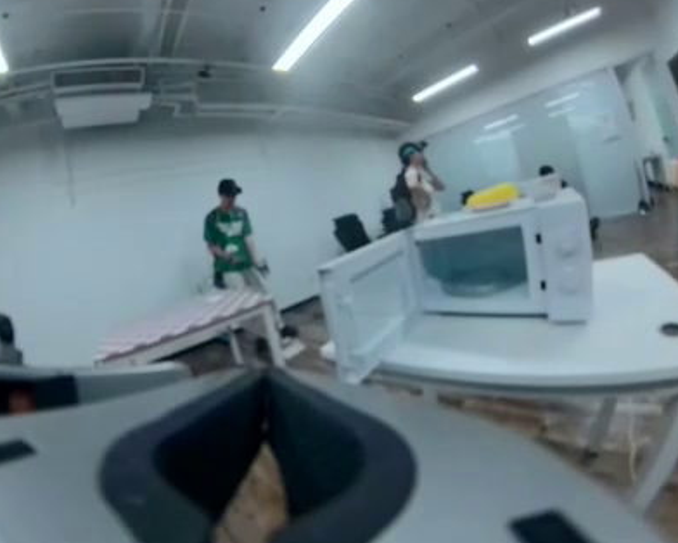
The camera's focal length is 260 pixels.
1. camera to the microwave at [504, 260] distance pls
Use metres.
0.81 m.
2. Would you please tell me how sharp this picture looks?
The picture is rather soft and blurry, with little fine detail.
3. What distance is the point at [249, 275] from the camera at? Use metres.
2.53 m.
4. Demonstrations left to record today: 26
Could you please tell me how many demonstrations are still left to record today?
There are 26 demonstrations left to record today.
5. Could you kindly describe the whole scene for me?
This is an indoor room with pale walls and long ceiling lights. A white microwave with its door open stands on a white table, with a yellow object on top of it. Further back, a person in a green shirt and a dark cap stands near a table with a striped top, and another person stands behind the microwave.
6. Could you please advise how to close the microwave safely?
Push the door gently shut.
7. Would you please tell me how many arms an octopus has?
An octopus has eight arms.
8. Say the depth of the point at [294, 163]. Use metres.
3.89 m.
